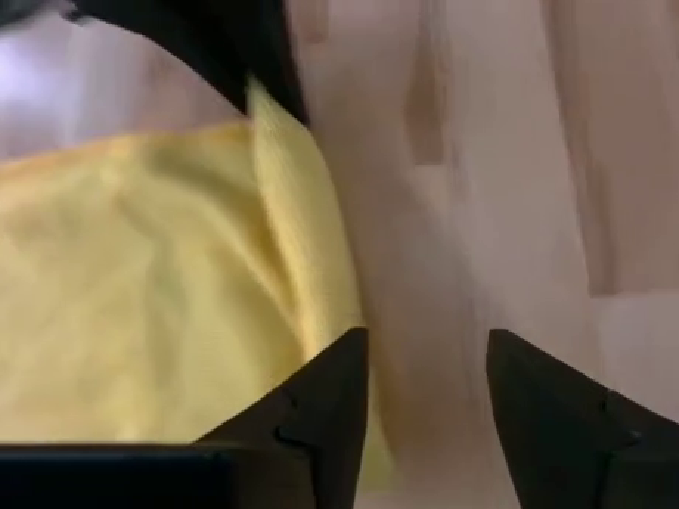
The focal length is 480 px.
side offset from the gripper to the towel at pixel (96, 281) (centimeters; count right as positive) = -14
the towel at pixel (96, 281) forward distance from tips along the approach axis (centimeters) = 9
